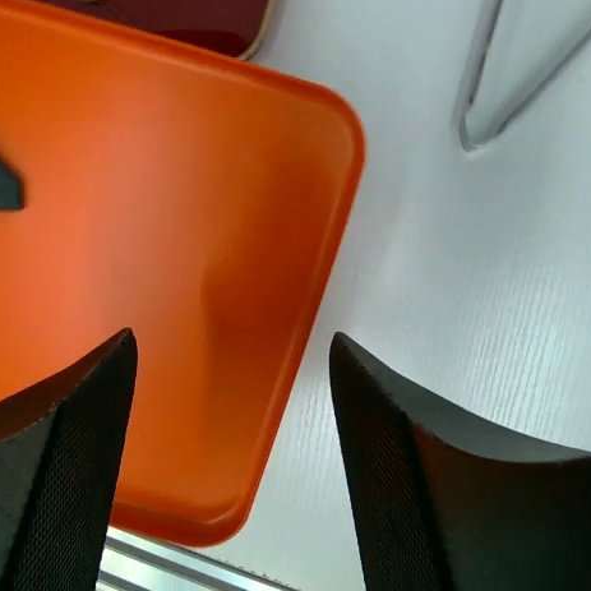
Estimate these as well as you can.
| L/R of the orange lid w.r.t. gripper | left |
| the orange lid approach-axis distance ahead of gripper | 6.8 centimeters |
